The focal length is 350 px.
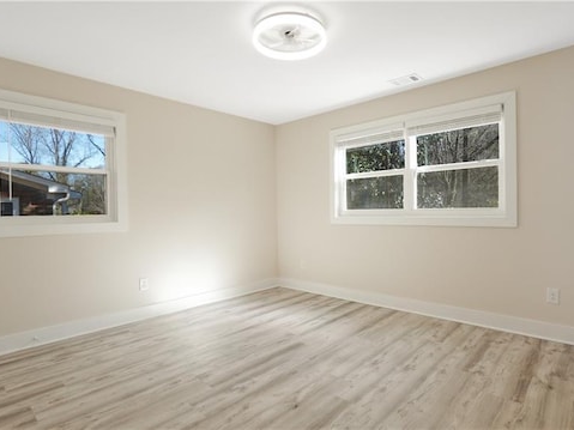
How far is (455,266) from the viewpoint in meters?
3.38

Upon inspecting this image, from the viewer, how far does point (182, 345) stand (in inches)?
120

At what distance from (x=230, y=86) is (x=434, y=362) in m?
3.14

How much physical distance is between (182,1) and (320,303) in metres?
3.27

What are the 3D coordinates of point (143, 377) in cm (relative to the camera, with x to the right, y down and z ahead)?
(-98, 112, 249)

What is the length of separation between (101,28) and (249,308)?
9.70 ft

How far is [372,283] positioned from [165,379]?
8.13 ft

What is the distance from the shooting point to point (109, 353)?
2920mm

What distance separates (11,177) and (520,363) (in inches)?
169

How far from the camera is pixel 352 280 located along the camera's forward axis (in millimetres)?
4311

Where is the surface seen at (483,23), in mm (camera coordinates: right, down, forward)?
(1392, -1354, 2390)

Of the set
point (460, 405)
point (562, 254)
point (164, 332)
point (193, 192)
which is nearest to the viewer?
point (460, 405)

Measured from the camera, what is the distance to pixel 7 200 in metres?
3.13

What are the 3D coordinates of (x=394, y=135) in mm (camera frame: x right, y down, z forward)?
(1231, -896, 3907)

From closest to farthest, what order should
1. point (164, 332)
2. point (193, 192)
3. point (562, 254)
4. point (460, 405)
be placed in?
point (460, 405)
point (562, 254)
point (164, 332)
point (193, 192)

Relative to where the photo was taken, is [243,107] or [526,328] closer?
[526,328]

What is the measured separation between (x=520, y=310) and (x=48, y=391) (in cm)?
364

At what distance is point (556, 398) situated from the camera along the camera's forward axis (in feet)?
6.49

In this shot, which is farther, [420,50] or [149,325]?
[149,325]

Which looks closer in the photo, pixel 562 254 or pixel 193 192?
pixel 562 254

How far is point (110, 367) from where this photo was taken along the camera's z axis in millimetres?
2678

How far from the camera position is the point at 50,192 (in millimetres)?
3379

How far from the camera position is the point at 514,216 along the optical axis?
2980 mm
